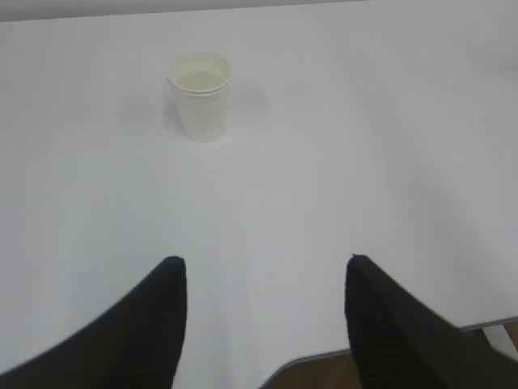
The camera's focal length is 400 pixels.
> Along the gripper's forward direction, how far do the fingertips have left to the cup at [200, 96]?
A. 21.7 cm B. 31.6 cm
B.
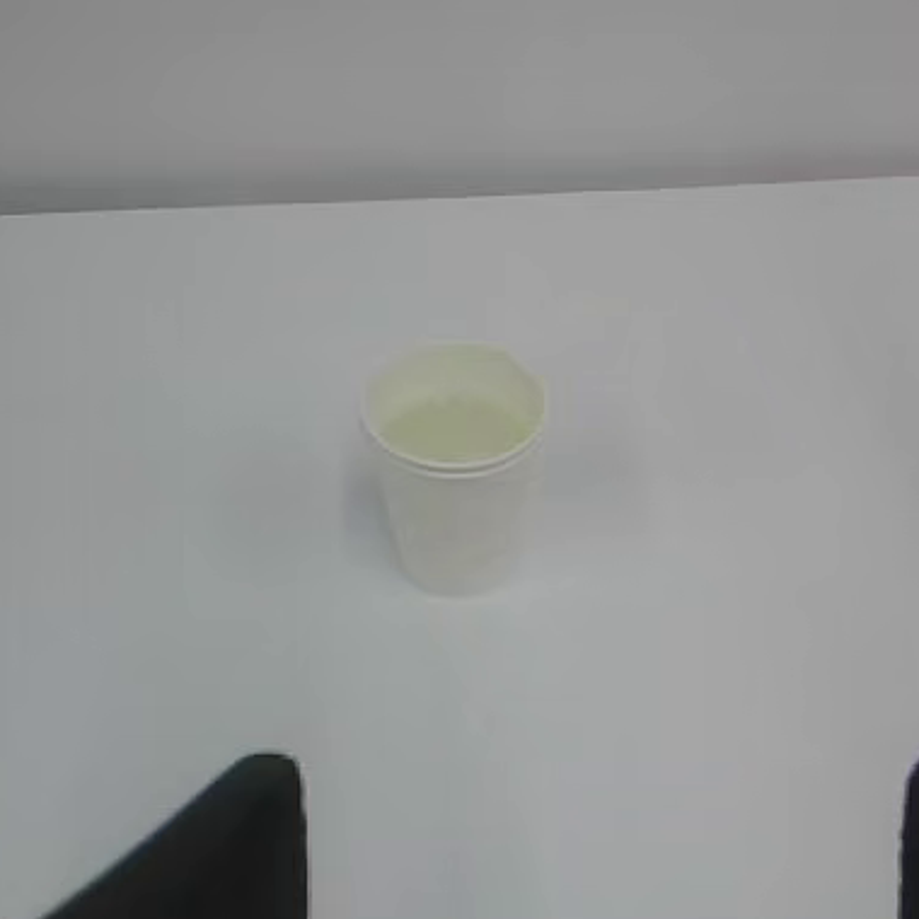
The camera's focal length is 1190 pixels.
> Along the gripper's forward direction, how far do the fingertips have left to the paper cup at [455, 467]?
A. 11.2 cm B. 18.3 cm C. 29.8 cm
C.
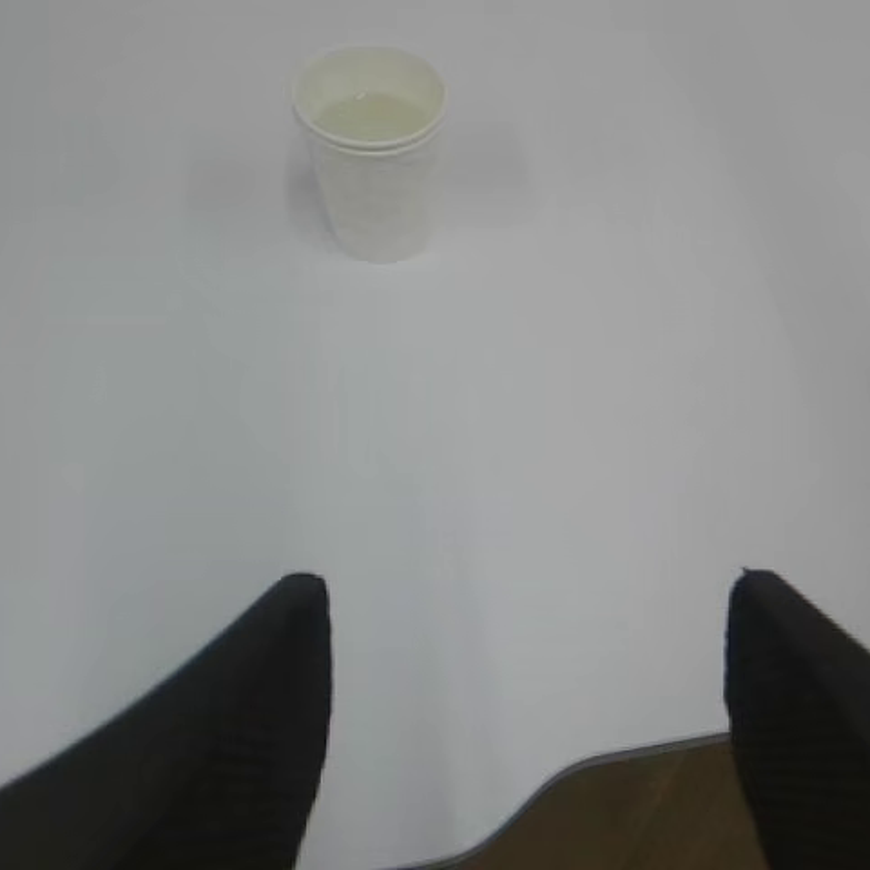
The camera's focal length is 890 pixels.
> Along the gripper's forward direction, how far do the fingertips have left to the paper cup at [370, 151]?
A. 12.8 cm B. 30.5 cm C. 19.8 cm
B.
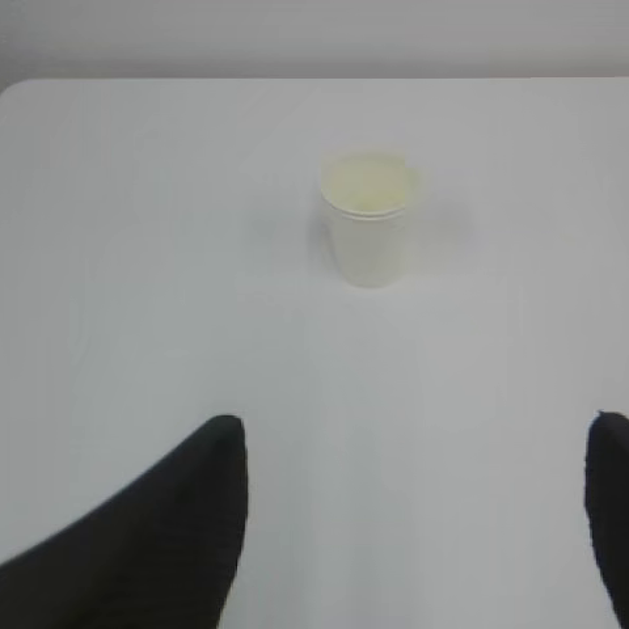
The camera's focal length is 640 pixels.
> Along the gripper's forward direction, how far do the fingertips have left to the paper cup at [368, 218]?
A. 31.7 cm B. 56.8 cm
A.
